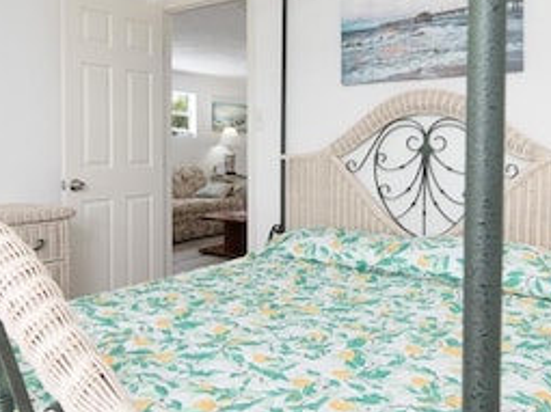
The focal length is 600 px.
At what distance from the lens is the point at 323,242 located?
2861 mm

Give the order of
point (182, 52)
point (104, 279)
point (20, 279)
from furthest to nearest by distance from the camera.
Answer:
point (182, 52)
point (104, 279)
point (20, 279)

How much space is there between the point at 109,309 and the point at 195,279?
0.52m

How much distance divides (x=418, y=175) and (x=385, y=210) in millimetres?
242

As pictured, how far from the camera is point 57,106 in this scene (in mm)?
3625

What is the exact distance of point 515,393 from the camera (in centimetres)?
134

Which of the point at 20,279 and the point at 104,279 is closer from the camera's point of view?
the point at 20,279

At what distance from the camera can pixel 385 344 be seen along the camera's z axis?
170 centimetres

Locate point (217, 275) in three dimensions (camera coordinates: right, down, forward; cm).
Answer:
(-25, 29, 260)

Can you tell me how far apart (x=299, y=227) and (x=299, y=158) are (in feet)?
1.28

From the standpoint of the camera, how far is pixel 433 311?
2017 mm

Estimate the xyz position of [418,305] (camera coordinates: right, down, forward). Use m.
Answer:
(0.49, 0.33, 2.10)

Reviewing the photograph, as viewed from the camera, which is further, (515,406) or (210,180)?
(210,180)

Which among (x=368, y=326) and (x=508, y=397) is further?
(x=368, y=326)

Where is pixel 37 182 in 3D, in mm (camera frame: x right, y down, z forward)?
(-1408, -148, 3548)

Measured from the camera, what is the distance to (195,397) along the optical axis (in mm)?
1336

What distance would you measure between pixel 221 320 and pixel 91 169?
2.07 meters

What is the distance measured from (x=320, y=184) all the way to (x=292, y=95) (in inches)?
22.5

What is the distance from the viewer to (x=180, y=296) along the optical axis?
220 centimetres

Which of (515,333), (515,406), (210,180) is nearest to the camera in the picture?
(515,406)

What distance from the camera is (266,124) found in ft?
11.9

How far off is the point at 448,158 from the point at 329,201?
0.68 metres

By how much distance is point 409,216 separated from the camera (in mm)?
3112
